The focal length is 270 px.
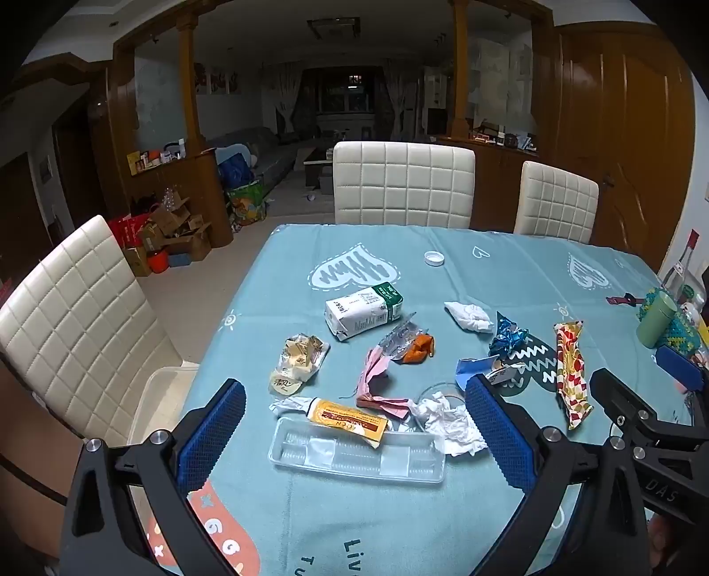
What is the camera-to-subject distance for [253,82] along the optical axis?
381.3 centimetres

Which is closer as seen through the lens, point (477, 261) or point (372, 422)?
point (372, 422)

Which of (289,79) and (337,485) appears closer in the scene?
(337,485)

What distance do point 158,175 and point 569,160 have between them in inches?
129.81

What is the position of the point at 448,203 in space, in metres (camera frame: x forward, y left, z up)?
(0.711, -0.268, 0.279)

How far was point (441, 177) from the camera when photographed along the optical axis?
67.4 cm

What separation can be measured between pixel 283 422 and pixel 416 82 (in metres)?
6.013

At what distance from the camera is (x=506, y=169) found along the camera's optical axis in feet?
5.539

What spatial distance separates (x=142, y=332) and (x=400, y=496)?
684mm

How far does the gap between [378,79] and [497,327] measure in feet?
19.989

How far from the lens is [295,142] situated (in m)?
5.001

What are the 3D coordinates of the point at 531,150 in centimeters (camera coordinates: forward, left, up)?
(163.2, -145.2, 124.0)

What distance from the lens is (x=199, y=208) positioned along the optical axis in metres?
1.955

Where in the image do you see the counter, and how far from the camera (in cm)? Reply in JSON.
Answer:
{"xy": [532, 275], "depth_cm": 50.7}

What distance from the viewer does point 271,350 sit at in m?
0.370

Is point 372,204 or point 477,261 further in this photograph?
point 372,204

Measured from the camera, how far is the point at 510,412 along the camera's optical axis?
7.5 centimetres

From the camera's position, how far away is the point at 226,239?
221.6cm
